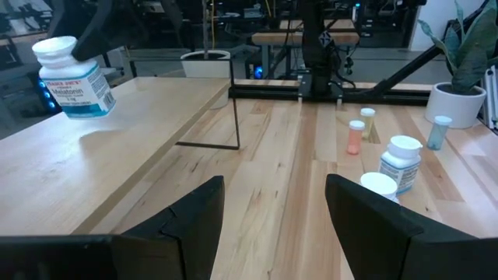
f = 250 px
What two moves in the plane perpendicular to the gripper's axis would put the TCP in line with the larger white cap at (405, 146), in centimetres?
right 20.4 / down 6.8
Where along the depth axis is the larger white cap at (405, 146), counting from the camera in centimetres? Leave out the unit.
34.8
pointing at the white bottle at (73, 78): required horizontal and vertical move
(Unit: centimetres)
left 19.0 / up 3.1
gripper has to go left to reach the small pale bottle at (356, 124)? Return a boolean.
False
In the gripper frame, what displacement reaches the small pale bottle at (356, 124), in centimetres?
right 18.1 / down 7.0 / forward 34.8
